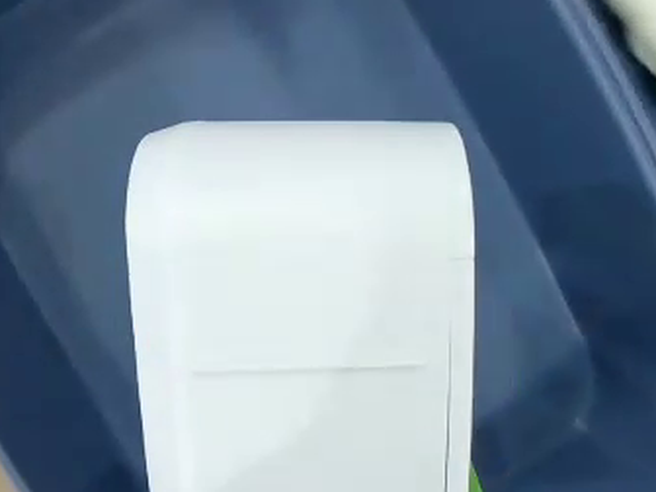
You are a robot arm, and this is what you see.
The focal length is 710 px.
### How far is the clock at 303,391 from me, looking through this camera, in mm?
93

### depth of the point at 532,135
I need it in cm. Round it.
24

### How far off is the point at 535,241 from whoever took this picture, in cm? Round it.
28

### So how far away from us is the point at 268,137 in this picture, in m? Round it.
0.10

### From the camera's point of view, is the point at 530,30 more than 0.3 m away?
No.

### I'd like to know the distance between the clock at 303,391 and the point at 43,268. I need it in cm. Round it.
19

